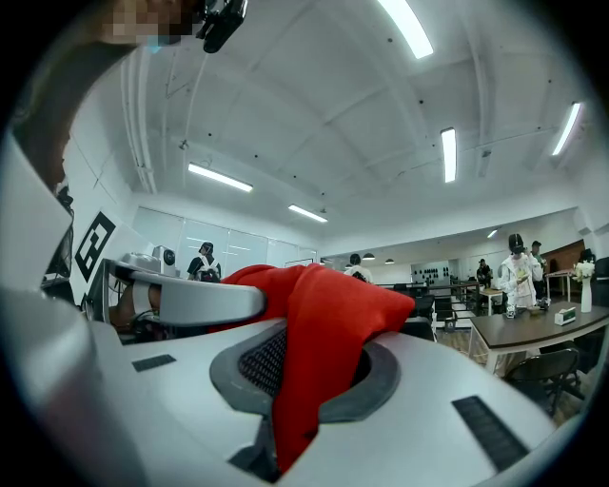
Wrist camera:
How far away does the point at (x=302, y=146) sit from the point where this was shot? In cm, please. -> 266.6 cm.
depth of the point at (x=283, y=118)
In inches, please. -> 80.7 in.
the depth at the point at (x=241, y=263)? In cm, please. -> 354.8 cm.
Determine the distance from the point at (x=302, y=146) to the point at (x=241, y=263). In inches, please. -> 124.2 in.
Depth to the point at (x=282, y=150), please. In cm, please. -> 275.6 cm.
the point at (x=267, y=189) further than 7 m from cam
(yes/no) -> No.
